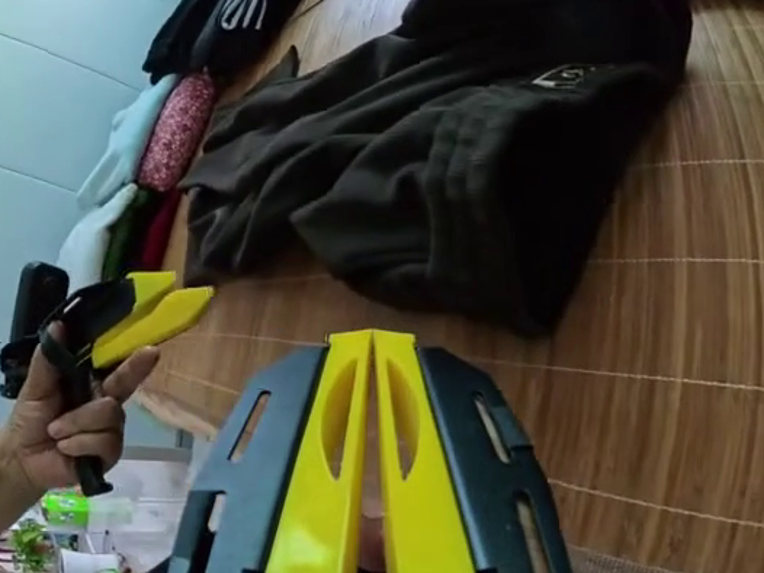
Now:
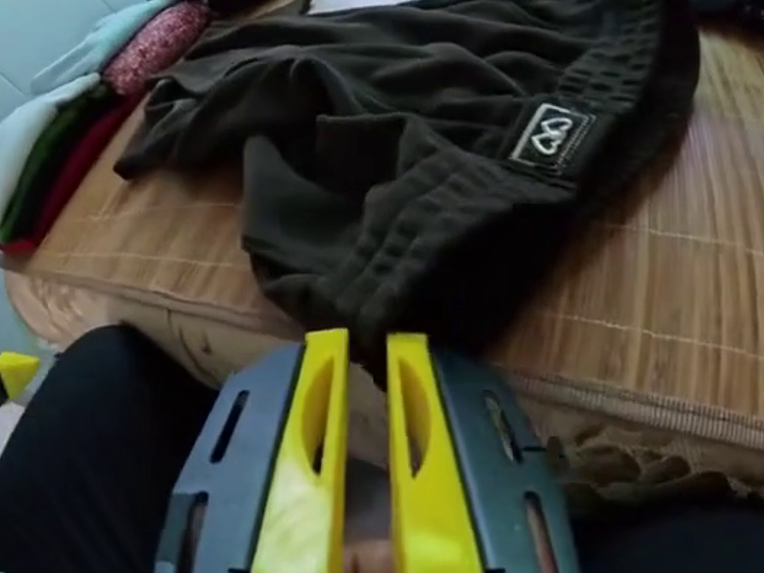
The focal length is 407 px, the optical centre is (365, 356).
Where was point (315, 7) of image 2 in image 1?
[304, 66]
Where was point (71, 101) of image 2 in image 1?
[119, 219]
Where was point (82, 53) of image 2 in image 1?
[112, 162]
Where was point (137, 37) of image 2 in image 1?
[156, 131]
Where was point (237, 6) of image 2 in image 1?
[237, 68]
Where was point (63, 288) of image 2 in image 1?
[172, 404]
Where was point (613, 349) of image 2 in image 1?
[632, 521]
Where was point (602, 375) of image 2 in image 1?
[619, 546]
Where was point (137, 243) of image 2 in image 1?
[221, 374]
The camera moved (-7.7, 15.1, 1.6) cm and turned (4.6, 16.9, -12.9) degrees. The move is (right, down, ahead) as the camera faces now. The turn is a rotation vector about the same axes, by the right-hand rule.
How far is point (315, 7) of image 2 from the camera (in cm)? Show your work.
Match in image 1: (304, 66)
Lens distortion: too large to triangulate
Depth ≈ 60.2 cm
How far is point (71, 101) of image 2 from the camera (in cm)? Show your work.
Match in image 1: (119, 219)
Lens distortion: too large to triangulate
Depth ≈ 67.1 cm
